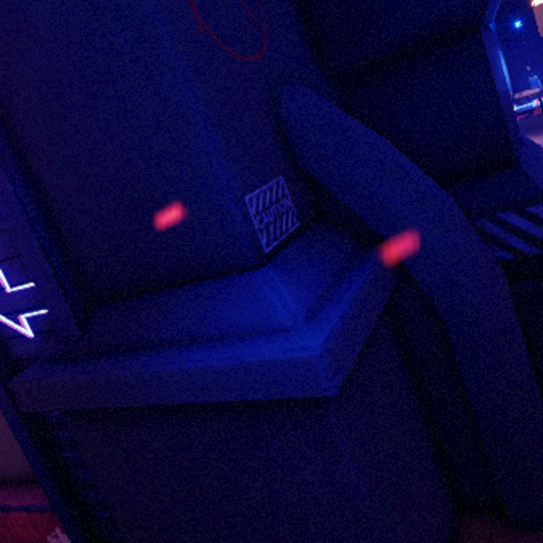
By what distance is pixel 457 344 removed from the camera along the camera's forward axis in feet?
19.9

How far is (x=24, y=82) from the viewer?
5.36m

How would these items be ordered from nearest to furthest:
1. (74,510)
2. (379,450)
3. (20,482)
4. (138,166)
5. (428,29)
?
1. (138,166)
2. (379,450)
3. (428,29)
4. (74,510)
5. (20,482)

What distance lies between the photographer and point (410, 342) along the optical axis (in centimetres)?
659

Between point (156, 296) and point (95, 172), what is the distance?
1497 millimetres

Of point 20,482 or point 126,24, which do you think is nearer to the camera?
point 126,24

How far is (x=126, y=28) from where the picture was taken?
4555 millimetres

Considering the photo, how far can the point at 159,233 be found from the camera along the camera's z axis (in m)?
5.40

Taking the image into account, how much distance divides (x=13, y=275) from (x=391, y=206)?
487 cm

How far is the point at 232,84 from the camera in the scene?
512 centimetres

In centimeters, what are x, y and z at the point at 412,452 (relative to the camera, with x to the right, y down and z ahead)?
(165, 210, 626)

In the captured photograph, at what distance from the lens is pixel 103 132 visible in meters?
5.17

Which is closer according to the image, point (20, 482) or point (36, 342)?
point (36, 342)

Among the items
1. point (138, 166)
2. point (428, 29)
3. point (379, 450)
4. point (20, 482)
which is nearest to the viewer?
point (138, 166)

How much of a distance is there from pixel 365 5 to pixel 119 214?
425cm

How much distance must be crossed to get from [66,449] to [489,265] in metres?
6.42

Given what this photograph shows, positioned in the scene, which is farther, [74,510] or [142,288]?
[74,510]

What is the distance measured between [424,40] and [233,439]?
5.58 meters

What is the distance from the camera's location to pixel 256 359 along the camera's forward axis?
4.56 m

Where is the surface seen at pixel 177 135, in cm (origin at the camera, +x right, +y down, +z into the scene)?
(-90, -131, 480)

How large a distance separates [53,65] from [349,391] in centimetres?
444

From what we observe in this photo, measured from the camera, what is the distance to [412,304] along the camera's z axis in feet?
20.9

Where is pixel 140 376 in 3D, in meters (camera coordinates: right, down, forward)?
(-1.34, 1.05, 5.35)
